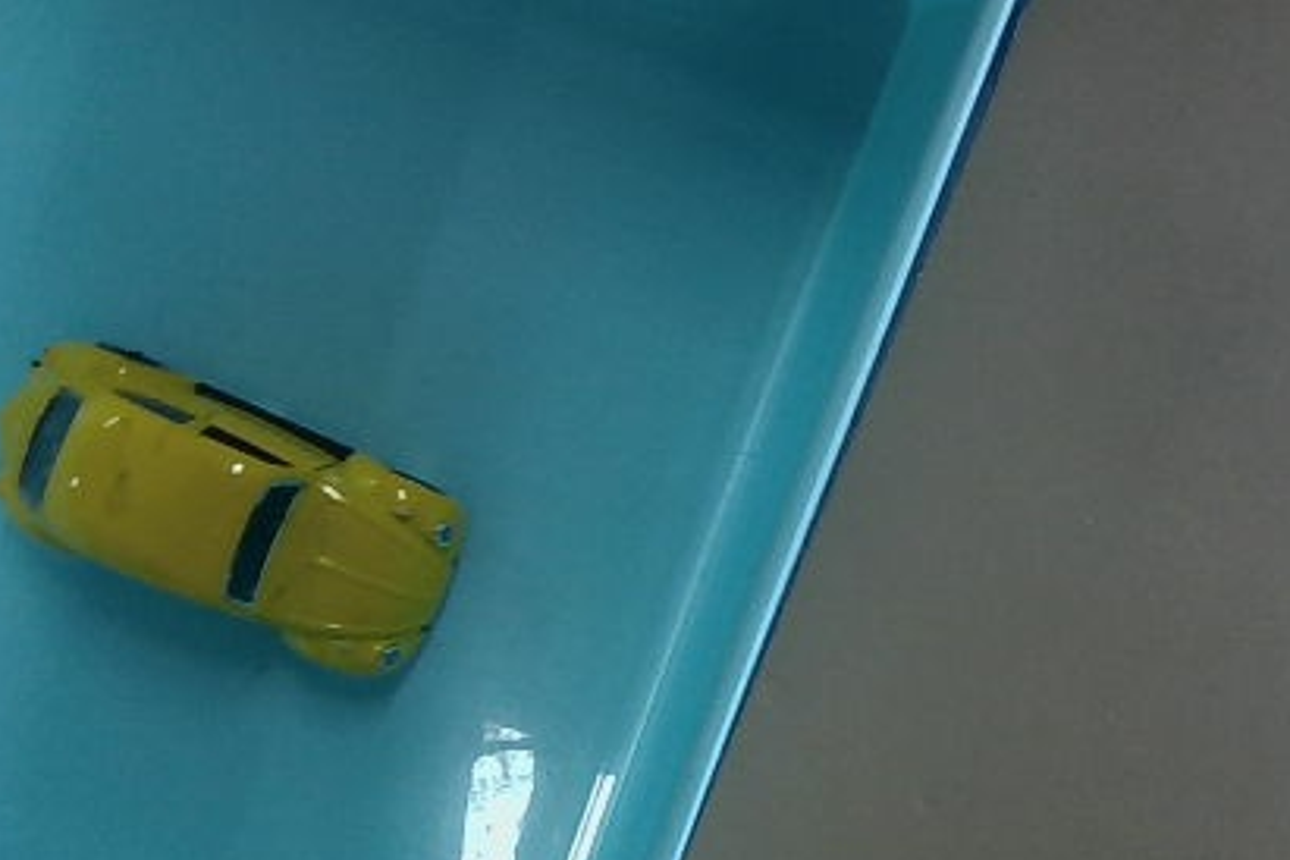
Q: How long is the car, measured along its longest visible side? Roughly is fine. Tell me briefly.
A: Maybe 105mm.
